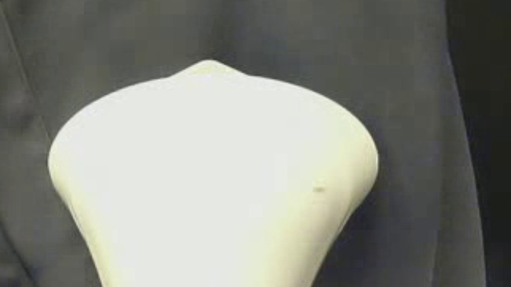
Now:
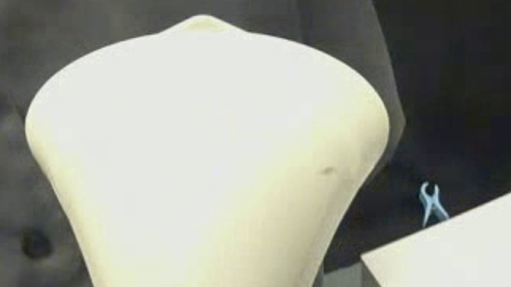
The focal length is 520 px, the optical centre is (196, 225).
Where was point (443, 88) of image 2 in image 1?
out of view
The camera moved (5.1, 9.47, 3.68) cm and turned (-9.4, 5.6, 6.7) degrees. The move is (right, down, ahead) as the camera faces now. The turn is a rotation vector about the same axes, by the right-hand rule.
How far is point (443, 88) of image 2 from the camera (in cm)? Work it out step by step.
In image 1: out of view, so can't triangulate
Depth by eye ~ 101.9 cm
